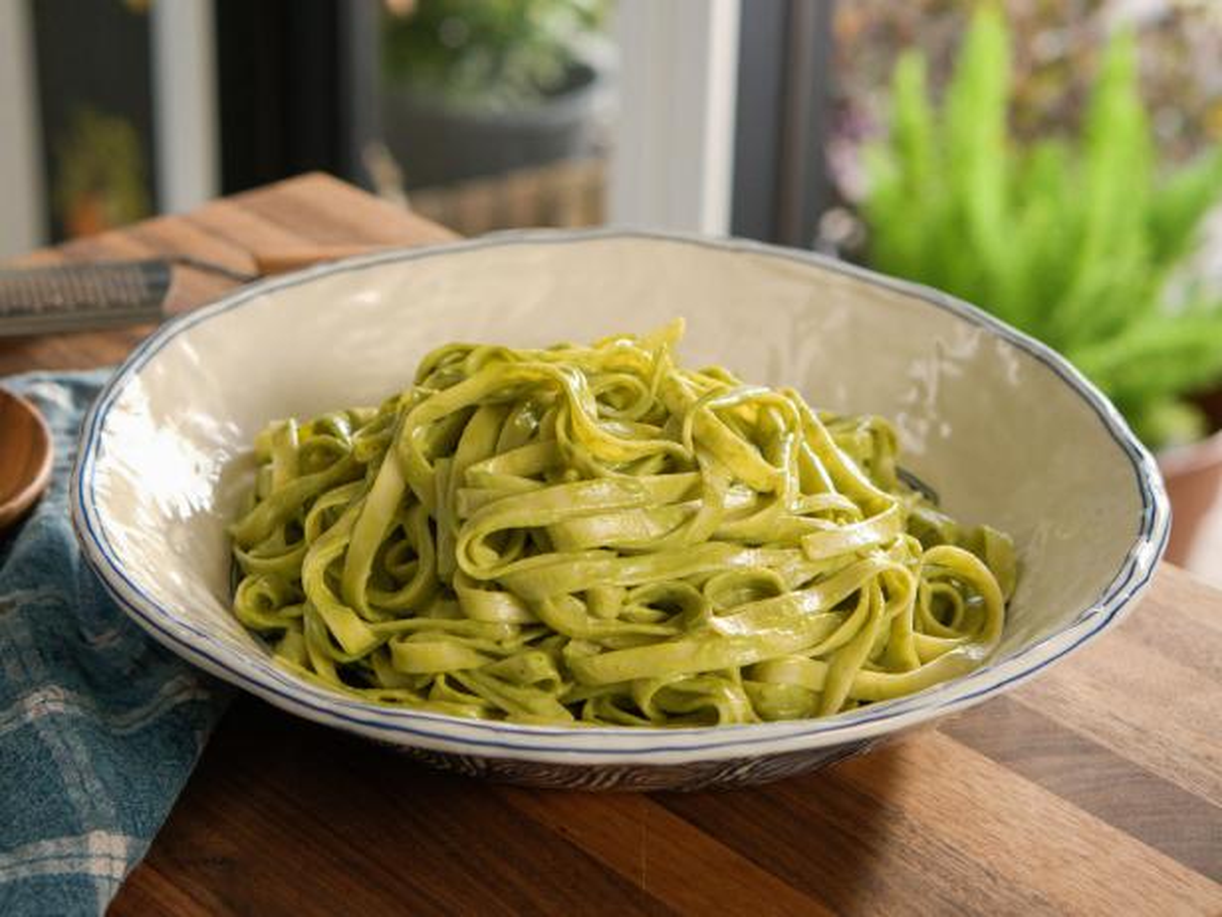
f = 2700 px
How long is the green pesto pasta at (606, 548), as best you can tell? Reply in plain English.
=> The estimate for the length of the green pesto pasta at (606, 548) is 194 millimetres.
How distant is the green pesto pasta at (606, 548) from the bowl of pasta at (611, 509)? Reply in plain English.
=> The distance from the bowl of pasta at (611, 509) to the green pesto pasta at (606, 548) is 10 millimetres.
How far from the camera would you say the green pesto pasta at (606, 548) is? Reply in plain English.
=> The depth of the green pesto pasta at (606, 548) is 671 millimetres.
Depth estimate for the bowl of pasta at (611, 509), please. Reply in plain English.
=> By my estimate, the bowl of pasta at (611, 509) is 670 millimetres from the camera.
